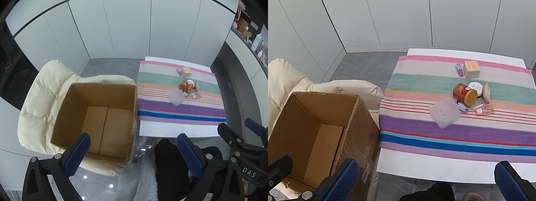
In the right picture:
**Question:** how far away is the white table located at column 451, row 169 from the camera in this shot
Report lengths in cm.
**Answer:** Roughly 44.9 cm.

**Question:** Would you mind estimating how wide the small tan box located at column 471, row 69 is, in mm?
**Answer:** Close to 65 mm.

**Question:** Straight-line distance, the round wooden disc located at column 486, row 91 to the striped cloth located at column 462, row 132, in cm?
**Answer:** About 15.5 cm.

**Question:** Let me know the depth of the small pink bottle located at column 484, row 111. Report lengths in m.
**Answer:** About 0.519 m.

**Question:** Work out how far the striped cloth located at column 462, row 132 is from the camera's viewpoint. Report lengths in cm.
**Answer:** Maybe 50.0 cm.

